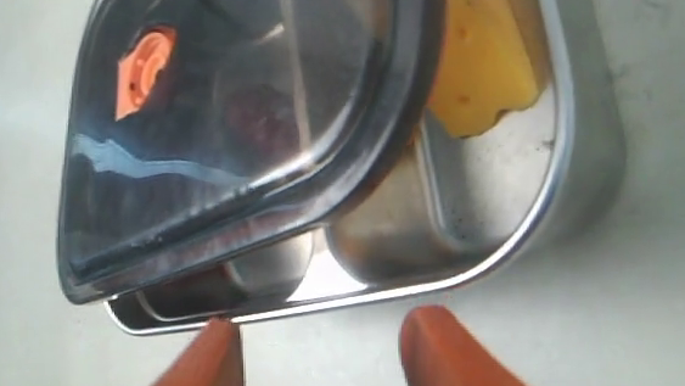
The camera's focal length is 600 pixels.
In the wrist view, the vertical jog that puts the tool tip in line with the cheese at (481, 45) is 5.3 centimeters up.
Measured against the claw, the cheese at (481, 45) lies right.
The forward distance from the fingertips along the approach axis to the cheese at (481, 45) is 8.1 centimeters.
